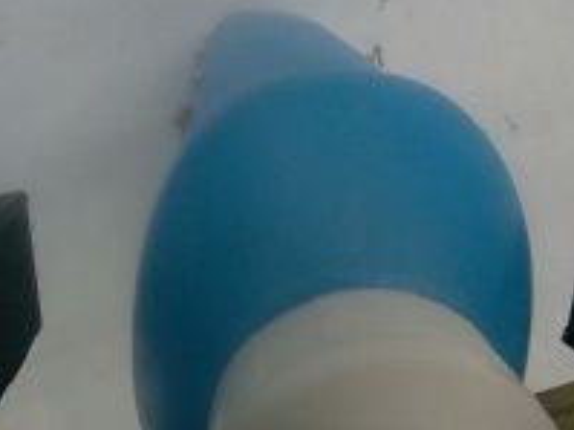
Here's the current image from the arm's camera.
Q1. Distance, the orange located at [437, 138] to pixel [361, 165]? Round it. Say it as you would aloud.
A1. not found

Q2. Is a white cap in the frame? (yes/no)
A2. yes

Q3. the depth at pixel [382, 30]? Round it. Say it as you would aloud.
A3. twenty-three centimetres

